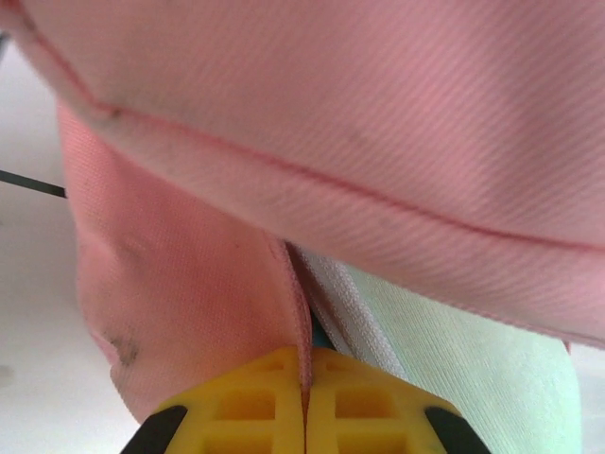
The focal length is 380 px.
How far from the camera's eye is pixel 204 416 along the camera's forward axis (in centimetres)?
6.2

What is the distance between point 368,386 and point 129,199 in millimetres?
83

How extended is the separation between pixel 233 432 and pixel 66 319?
0.112 m

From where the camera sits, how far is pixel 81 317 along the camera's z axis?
14.2 cm

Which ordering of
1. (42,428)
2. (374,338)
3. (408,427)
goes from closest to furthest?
(408,427), (374,338), (42,428)

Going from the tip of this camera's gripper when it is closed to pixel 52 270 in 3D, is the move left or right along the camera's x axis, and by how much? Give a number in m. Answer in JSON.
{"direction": "left", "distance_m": 0.096}

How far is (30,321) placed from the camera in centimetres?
13.4

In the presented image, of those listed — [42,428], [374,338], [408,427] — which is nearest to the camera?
[408,427]

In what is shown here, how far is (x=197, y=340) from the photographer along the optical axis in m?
0.104

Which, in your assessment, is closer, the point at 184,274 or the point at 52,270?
the point at 184,274

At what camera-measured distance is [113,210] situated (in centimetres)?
10.9

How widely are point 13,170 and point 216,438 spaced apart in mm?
137

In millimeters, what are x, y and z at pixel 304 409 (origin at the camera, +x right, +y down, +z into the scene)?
(1, 32, 65)

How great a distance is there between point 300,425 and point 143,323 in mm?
67

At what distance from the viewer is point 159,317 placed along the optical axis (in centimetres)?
10.8

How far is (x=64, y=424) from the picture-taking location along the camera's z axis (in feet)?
0.437

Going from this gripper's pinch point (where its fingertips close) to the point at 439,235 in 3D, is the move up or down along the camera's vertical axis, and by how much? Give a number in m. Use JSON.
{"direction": "up", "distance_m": 0.033}

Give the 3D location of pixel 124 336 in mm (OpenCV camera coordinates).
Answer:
(-53, 32, 111)

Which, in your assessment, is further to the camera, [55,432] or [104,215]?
[55,432]

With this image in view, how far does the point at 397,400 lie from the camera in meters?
0.066

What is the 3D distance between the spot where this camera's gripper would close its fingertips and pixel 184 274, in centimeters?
4.2

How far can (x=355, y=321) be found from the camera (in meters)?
0.088

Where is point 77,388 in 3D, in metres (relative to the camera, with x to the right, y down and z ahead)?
(-0.083, 0.059, 0.137)

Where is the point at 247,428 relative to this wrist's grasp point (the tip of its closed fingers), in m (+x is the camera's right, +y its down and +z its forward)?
(-0.010, -0.002, -0.034)

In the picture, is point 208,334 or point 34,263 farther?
point 34,263

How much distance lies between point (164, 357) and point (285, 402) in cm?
5.6
